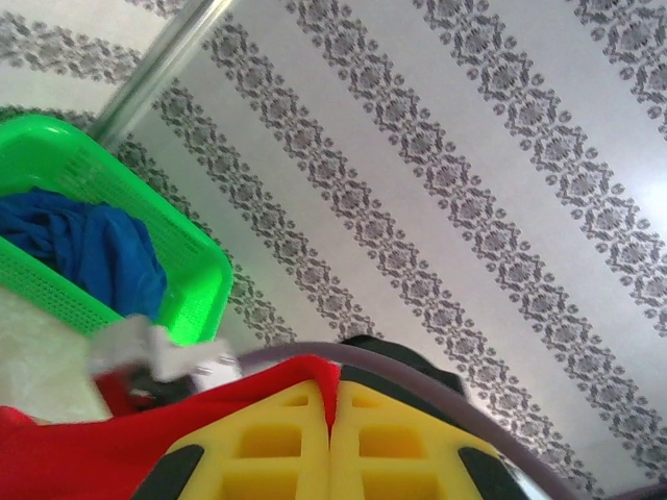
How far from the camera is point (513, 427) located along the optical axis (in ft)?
2.217

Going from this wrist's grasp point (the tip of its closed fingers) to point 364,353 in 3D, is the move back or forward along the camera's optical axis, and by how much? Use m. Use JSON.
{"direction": "forward", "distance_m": 0.090}

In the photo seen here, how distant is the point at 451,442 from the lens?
66 millimetres

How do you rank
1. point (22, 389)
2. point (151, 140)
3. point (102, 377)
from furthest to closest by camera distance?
point (151, 140) > point (22, 389) > point (102, 377)

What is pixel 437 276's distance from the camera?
0.637m

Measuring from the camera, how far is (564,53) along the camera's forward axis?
0.509 meters

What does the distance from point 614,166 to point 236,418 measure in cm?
61.8

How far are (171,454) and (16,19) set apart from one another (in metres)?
0.569

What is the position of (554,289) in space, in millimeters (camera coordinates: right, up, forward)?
(334, -52, 595)

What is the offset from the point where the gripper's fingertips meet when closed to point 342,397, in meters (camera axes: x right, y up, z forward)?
(0.002, 0.005, -0.012)

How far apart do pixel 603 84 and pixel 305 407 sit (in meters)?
0.604

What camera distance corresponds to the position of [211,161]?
0.685 metres

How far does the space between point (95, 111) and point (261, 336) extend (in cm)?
47.2

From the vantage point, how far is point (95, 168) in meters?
0.629

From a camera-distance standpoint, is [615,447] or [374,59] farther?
[615,447]

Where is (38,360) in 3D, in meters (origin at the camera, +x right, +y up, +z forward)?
(-0.341, -0.127, 0.479)

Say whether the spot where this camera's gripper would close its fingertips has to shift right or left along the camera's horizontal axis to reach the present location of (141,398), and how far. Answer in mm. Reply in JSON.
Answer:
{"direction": "left", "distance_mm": 73}

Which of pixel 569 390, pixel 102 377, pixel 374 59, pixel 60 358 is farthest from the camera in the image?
pixel 569 390

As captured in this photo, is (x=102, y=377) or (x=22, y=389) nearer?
(x=102, y=377)

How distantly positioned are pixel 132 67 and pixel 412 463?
72.4cm

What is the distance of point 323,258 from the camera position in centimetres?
68.1

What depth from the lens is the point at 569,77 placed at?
51.4cm

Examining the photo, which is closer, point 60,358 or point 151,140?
point 60,358

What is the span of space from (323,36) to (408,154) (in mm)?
206

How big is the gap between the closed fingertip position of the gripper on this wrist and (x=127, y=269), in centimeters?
52.6

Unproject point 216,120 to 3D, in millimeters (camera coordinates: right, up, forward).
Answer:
(-178, 215, 661)

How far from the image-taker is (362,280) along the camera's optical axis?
2.210 ft
